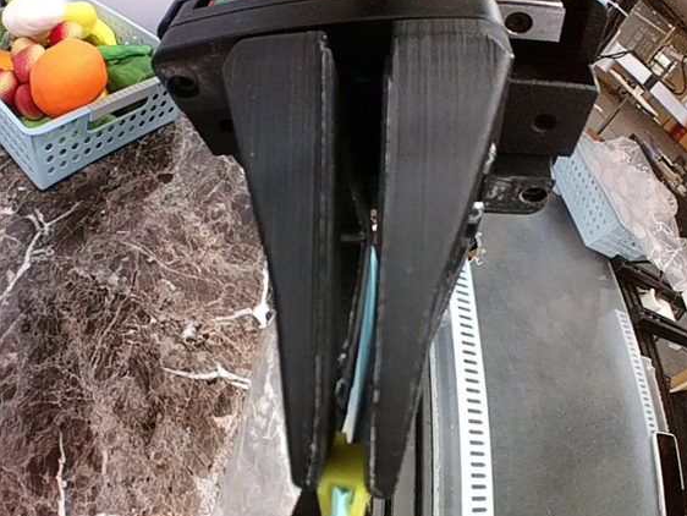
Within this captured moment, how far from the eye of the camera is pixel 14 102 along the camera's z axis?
0.996ft

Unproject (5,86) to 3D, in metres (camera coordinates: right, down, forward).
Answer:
(-0.320, -0.167, 0.285)

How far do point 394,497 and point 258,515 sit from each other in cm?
11.3

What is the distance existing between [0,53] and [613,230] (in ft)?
2.982

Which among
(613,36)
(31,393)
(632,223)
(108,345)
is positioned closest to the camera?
(31,393)

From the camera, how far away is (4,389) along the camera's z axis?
0.745 ft

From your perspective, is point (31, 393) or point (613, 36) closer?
point (31, 393)

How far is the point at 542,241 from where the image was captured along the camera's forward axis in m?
0.620

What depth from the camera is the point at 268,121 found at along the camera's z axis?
0.216 ft

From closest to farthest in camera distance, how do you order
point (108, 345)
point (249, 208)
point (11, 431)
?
point (11, 431) → point (108, 345) → point (249, 208)

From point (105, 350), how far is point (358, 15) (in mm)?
308

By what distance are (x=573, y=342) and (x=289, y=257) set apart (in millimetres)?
560

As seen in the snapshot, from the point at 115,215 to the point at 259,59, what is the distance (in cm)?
35.0

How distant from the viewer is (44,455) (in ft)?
0.712

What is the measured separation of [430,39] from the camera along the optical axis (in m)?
0.060

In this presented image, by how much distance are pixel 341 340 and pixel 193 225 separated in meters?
0.347

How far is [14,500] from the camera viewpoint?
0.188 m

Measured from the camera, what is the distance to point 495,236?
0.570 metres

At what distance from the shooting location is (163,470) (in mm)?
251

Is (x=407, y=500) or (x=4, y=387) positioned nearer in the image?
(x=4, y=387)

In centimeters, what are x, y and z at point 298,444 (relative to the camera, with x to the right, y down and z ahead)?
(-0.7, 3.0, 6.4)

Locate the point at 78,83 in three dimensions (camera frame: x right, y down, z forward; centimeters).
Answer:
(-22.6, -15.2, 29.0)

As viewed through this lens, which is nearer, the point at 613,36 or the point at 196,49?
the point at 196,49
